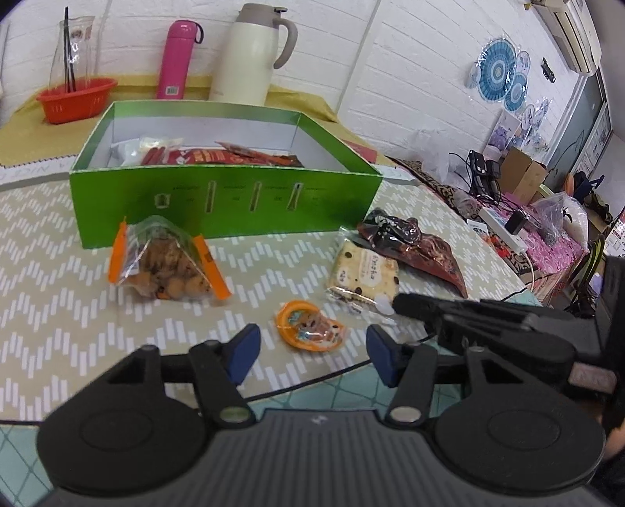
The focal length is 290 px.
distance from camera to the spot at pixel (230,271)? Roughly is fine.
I'd estimate 22cm.
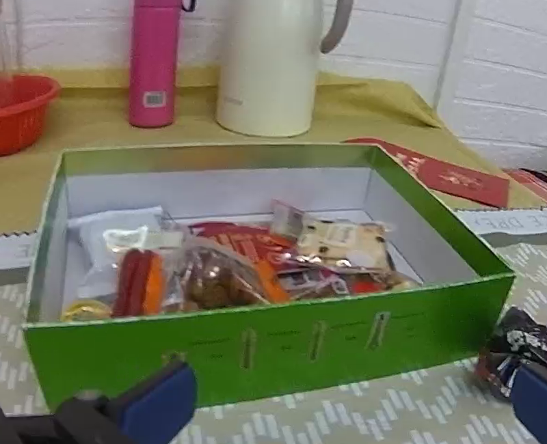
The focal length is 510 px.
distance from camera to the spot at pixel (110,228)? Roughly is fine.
I'd estimate 36cm.
